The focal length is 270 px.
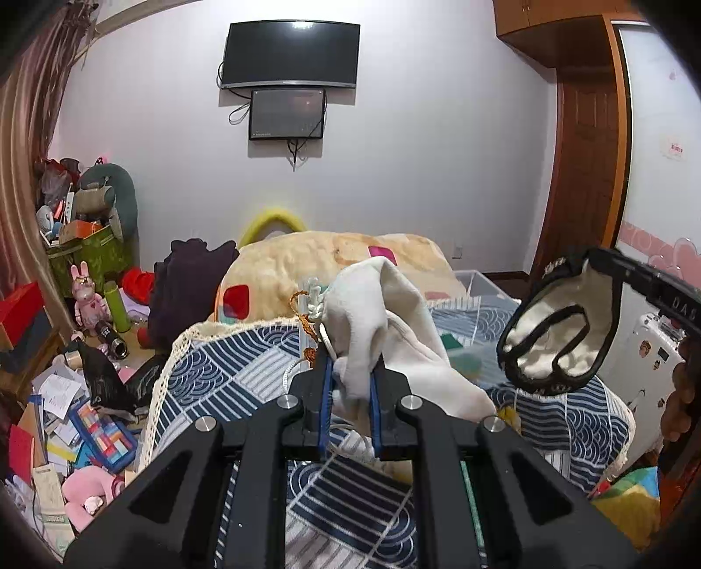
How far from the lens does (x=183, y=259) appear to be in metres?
0.676

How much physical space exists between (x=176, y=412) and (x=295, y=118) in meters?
1.377

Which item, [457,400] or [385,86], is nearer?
[457,400]

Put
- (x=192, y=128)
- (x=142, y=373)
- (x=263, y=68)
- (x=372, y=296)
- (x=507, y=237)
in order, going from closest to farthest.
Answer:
1. (x=372, y=296)
2. (x=142, y=373)
3. (x=263, y=68)
4. (x=192, y=128)
5. (x=507, y=237)

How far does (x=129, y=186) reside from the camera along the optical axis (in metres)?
1.070

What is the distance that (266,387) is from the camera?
0.264 metres

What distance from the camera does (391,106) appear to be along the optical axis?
130.4cm

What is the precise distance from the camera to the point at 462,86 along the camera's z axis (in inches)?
51.12

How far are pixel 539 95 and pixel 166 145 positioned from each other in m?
2.717

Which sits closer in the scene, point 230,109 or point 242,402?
point 242,402

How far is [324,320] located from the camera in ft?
0.366

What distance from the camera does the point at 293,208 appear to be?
1.474 meters

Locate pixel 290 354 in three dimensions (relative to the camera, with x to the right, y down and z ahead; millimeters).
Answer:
(-74, 87, 317)

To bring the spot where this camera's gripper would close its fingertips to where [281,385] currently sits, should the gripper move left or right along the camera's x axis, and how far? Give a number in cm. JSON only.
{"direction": "left", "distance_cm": 7.4}

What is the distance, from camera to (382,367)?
9.9cm

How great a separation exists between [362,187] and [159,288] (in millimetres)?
1220

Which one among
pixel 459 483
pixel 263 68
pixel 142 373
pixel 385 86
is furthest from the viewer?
pixel 385 86

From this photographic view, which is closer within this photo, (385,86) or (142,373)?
(142,373)

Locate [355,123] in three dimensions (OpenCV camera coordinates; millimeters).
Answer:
(29, -894, 1319)

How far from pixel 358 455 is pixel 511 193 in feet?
7.098

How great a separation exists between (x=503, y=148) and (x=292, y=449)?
213.9 cm

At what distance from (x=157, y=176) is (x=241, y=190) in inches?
21.35

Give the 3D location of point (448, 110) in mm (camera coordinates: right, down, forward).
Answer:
(617, -1097, 1367)

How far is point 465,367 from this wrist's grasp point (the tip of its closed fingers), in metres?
0.146

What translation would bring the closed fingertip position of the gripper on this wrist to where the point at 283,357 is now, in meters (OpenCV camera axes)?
(-0.080, 0.055, 0.178)

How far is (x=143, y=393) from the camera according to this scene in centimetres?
44.1

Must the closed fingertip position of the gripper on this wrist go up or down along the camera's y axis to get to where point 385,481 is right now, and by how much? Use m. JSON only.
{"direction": "down", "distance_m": 0.127}
